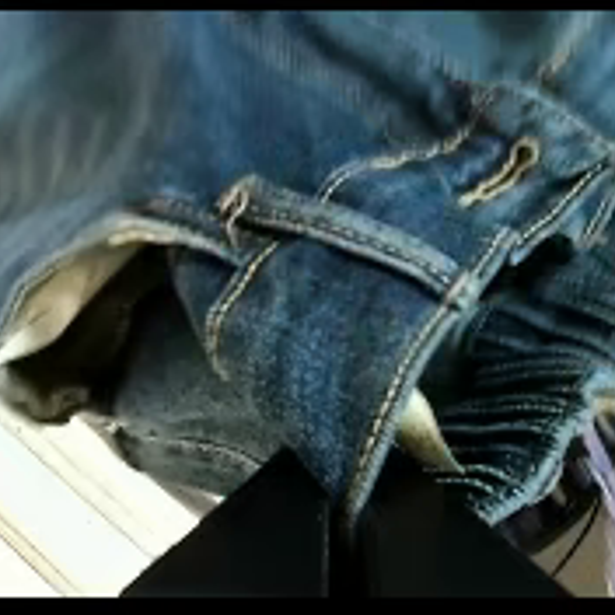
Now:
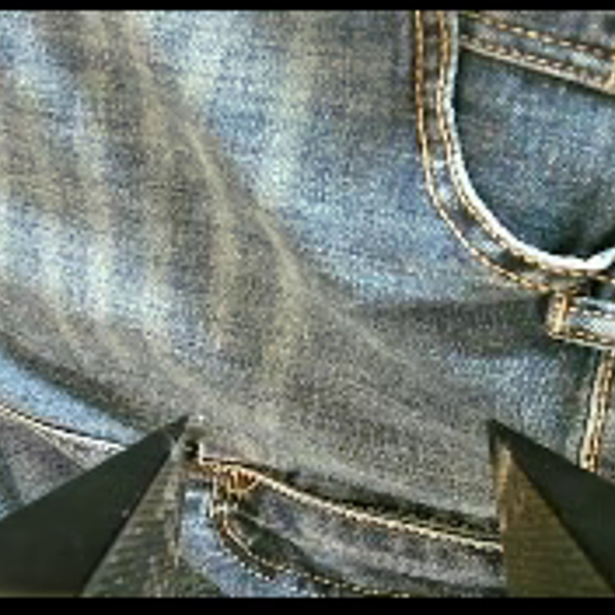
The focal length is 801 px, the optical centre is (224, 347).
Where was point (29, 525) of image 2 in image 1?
on the gripper
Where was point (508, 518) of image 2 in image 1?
on the gripper
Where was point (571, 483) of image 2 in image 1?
on the gripper
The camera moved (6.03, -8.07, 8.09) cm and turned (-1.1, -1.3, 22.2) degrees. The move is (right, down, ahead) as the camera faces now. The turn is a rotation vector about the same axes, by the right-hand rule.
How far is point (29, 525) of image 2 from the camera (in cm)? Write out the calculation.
In image 1: it moves with the camera, so can't triangulate
Depth by eye ~ 11.5 cm
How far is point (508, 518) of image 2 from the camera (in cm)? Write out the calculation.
In image 1: it moves with the camera, so can't triangulate
Depth by eye ~ 14.9 cm
